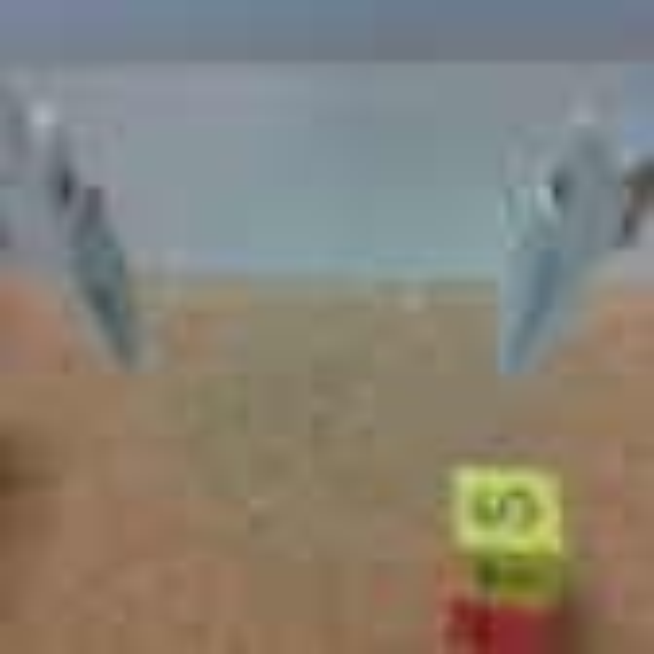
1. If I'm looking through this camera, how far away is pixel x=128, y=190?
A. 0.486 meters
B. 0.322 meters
A
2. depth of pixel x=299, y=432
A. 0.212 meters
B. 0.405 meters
B
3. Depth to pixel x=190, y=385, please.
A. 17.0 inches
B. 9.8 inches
A
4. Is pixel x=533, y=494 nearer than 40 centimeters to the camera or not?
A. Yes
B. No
A
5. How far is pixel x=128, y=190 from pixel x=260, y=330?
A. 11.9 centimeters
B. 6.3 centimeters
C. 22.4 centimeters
A
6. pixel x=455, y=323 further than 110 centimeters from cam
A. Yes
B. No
B
